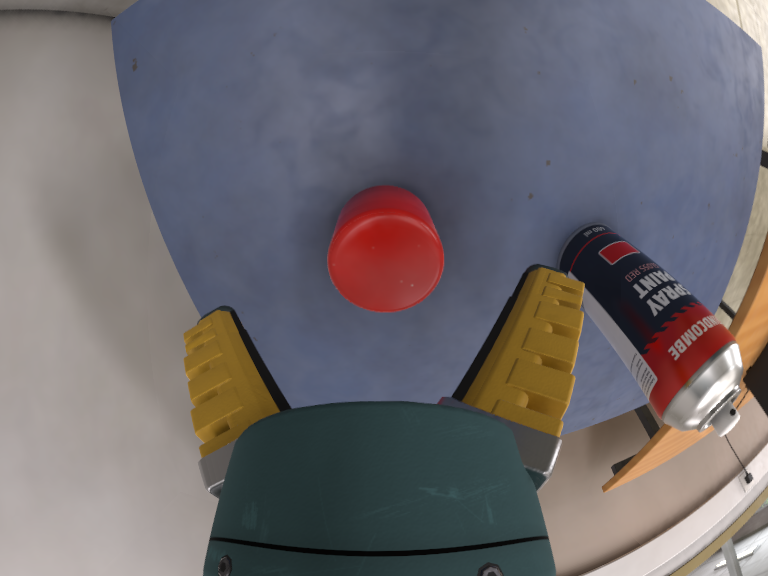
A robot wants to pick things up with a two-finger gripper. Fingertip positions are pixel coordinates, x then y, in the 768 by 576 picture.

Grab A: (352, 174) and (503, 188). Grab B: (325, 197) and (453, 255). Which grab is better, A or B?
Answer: B

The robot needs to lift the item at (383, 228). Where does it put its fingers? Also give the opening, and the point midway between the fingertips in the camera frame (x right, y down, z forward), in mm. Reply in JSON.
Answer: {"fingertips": [[316, 245], [452, 240]], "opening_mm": 85, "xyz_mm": [0, -28, 184]}

